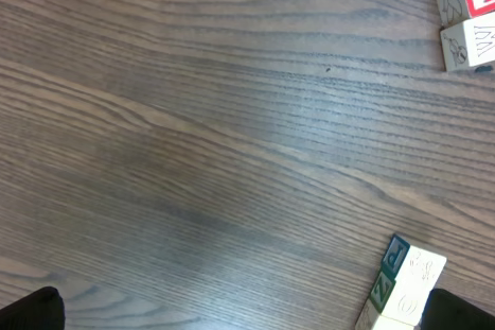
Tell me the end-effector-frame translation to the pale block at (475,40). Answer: Right: 160 mm, then up: 59 mm, then forward: 177 mm
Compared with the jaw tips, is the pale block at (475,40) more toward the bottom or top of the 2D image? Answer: Top
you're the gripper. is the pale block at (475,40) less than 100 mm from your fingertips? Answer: Nope
